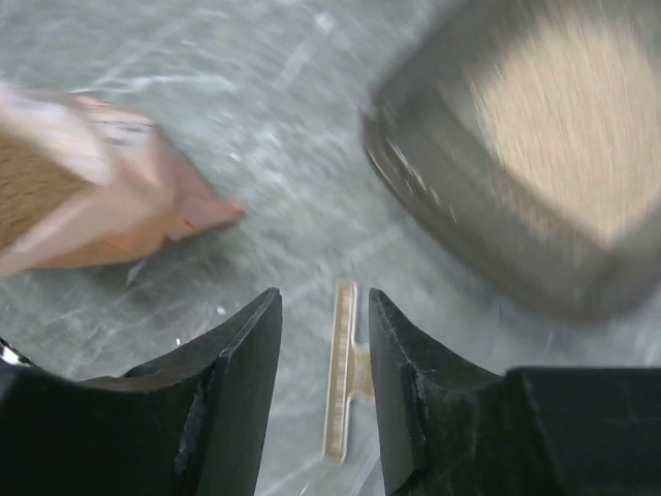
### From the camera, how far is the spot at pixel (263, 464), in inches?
13.5

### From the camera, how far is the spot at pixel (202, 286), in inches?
14.3

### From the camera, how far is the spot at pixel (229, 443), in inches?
3.2

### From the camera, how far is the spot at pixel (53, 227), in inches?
7.4

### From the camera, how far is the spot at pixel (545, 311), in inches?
11.5

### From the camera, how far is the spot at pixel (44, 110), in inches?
7.8

